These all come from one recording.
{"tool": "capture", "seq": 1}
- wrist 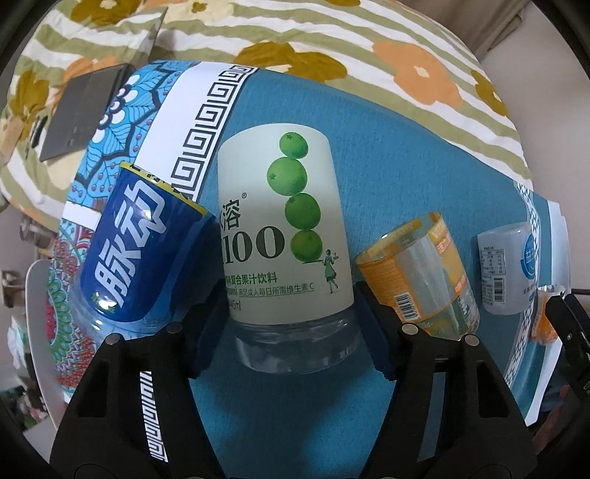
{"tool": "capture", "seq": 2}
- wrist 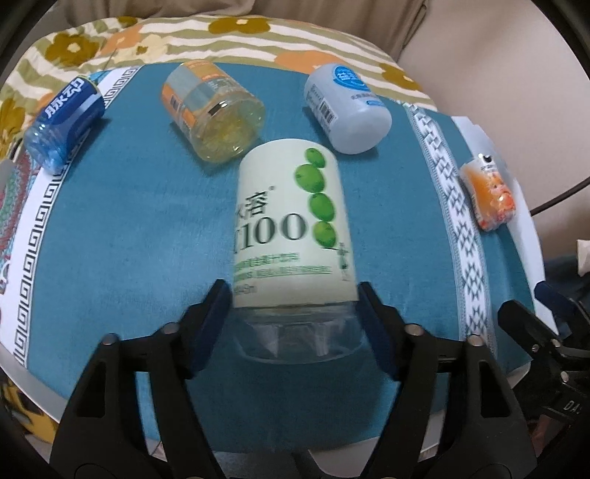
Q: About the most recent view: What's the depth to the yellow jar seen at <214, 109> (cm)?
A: 12.2 cm
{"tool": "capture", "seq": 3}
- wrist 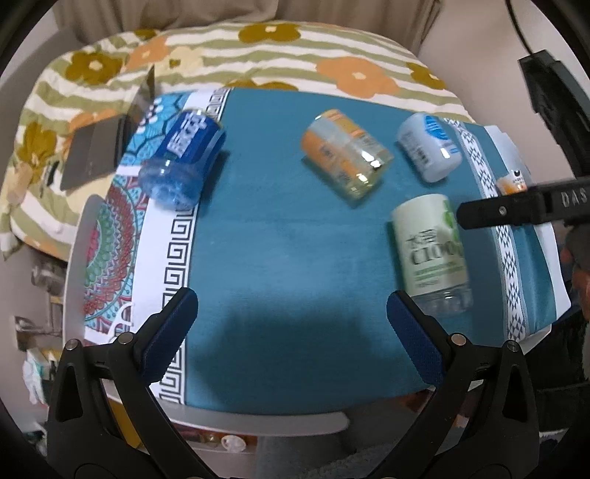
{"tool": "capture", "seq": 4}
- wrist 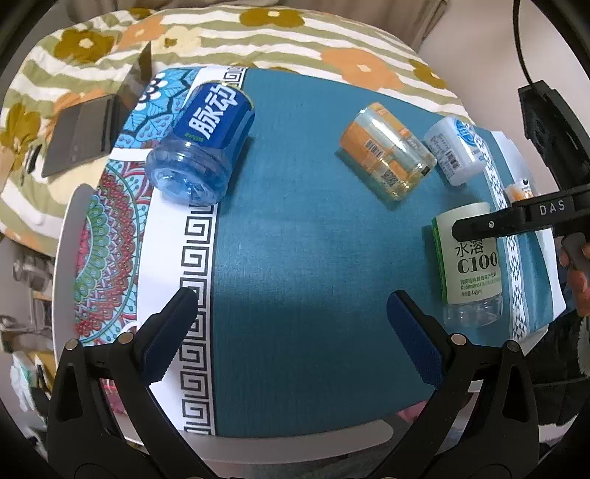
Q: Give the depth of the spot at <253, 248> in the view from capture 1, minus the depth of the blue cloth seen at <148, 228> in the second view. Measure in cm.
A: -5.2 cm
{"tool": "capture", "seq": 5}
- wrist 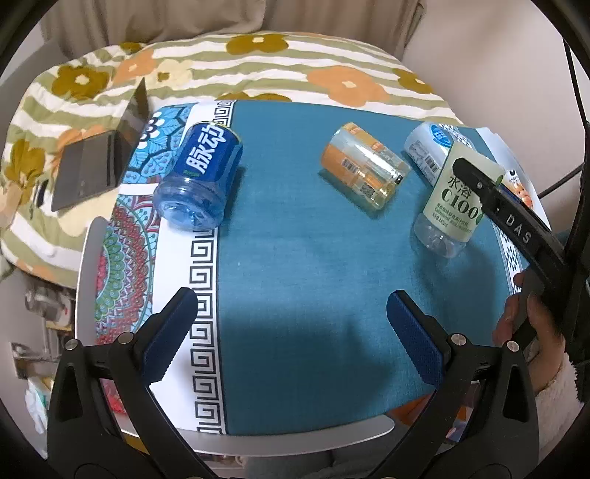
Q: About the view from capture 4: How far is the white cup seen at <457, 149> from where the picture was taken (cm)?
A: 20.1 cm
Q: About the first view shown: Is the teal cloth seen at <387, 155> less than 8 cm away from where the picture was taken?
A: no
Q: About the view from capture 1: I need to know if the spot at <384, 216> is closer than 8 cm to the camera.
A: no
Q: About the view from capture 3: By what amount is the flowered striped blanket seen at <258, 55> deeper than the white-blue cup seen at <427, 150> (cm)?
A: 41.7 cm
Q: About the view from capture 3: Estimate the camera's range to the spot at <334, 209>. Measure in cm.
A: 22.9 cm
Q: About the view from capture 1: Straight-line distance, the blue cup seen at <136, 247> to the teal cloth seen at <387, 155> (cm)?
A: 18.0 cm
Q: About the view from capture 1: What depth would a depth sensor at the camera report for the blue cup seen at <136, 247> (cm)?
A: 7.8 cm
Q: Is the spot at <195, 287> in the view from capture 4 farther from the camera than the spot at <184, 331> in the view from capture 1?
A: yes
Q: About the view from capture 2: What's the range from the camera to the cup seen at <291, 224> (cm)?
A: 9.6 cm
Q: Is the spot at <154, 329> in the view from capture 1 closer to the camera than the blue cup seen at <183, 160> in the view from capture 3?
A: yes
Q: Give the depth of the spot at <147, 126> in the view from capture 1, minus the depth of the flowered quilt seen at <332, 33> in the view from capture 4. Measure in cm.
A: -50.4 cm
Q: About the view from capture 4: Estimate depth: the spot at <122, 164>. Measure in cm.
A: 17.2 cm
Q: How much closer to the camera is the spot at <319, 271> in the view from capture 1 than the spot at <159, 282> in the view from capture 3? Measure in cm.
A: 9.8 cm
